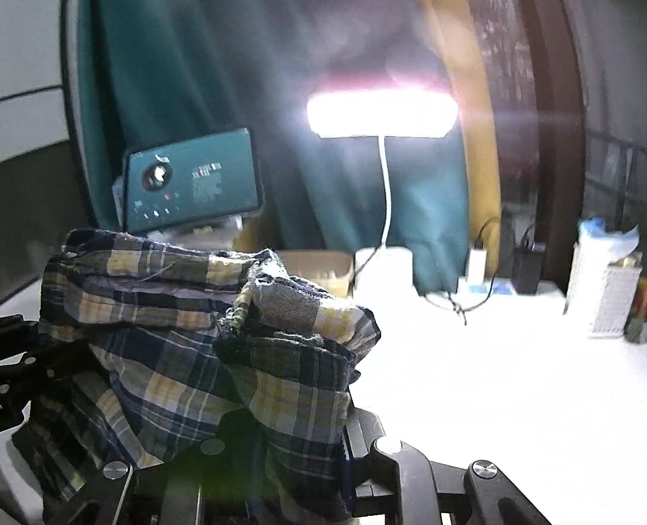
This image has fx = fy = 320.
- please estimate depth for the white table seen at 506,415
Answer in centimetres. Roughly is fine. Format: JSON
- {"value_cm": 26}
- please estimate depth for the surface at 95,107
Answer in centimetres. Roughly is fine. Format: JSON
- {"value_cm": 49}
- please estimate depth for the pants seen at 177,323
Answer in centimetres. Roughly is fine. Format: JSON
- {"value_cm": 12}
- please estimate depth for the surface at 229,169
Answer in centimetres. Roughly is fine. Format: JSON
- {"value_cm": 48}
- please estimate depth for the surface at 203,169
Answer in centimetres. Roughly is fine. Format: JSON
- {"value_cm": 48}
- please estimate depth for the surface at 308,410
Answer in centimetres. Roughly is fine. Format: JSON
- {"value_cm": 8}
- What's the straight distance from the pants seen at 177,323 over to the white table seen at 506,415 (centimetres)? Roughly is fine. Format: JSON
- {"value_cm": 32}
